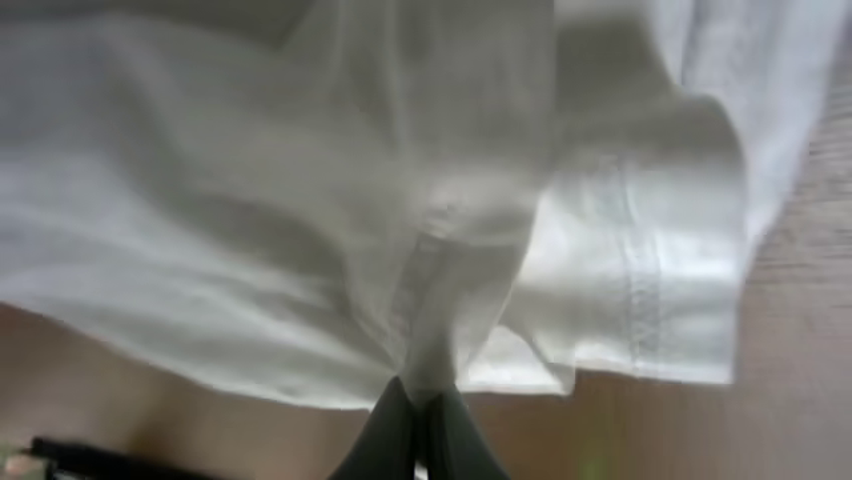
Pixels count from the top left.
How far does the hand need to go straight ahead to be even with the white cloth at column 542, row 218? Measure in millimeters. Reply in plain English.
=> The axial distance from the jaws to the white cloth at column 542, row 218 is 29 millimeters.
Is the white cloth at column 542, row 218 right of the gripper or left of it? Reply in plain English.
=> The white cloth at column 542, row 218 lies to the gripper's right.
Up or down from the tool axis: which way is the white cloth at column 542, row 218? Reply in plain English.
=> In gripper coordinates, pointing straight at the white cloth at column 542, row 218 requires the gripper to move up.
